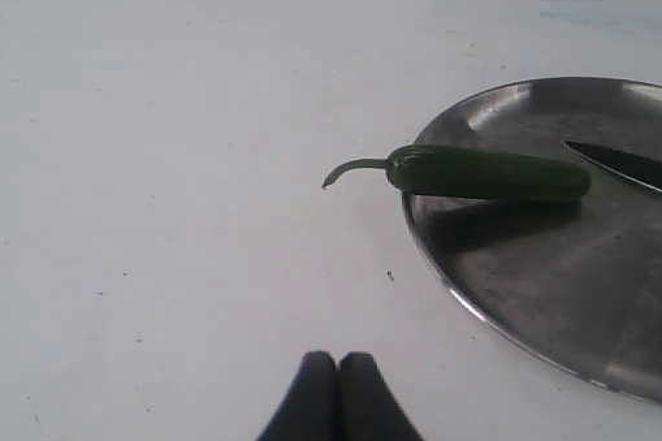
Say the vegetable at (488,176) is blown leftward. Does it drift toward the edge or the middle of the image?
Answer: the middle
Of the two upright gridlines in a rule-of-thirds overlay, which one, right or left, is more distant from the plate at (592,298)?
Answer: left
